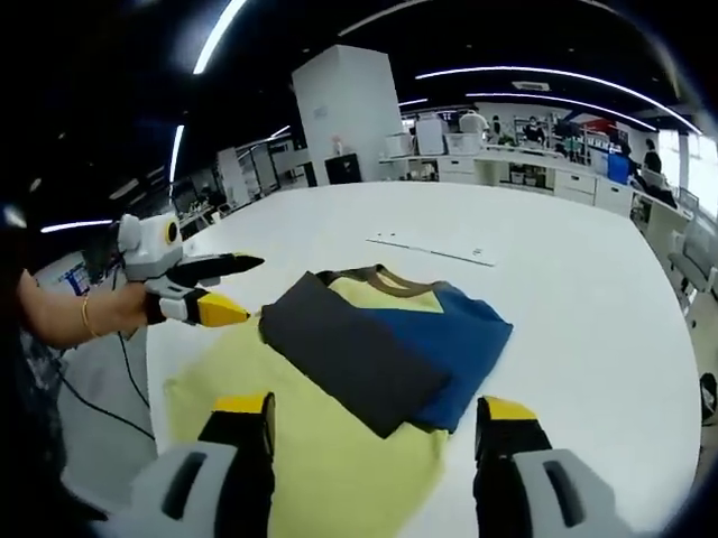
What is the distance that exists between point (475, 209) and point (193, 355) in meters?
0.732

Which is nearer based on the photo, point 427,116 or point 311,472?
point 311,472

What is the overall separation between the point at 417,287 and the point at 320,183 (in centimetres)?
324.1

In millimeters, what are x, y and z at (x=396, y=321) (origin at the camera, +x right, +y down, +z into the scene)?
(32, 42, 288)

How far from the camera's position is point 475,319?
10.33 inches

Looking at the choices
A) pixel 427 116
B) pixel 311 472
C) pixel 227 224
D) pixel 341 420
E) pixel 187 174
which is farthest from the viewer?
pixel 187 174

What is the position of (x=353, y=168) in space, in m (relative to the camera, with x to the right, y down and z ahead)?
(-0.197, -1.410, 2.560)

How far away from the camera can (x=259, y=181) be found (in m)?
4.953

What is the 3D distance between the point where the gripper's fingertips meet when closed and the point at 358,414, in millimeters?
101

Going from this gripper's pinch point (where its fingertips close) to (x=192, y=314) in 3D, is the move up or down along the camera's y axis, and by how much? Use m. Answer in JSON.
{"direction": "up", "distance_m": 0.032}

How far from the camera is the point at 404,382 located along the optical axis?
0.218m

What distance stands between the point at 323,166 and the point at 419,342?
328.7 centimetres

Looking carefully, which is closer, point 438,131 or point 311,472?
point 311,472

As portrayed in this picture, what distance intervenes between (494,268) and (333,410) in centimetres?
32.1

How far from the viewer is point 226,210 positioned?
456.5 centimetres

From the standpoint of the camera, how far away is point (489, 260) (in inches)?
14.85

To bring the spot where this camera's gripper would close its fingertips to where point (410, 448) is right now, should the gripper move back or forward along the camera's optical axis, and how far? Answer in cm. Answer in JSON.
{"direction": "forward", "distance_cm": 3.9}

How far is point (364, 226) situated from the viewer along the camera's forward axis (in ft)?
2.000

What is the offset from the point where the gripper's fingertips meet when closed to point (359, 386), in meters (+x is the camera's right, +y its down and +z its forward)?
(-0.022, 0.045, 0.099)

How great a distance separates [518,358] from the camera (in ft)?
0.711

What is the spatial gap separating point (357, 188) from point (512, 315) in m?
0.973

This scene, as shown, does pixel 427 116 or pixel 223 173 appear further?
pixel 223 173

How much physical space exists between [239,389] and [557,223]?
727 mm

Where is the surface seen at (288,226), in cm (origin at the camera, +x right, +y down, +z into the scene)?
(-28.5, -21.1, 77.6)

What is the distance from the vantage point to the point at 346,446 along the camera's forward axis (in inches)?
6.92

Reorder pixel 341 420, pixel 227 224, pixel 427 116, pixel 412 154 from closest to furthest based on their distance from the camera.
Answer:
pixel 341 420
pixel 227 224
pixel 427 116
pixel 412 154

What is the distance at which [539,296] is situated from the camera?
0.280 m
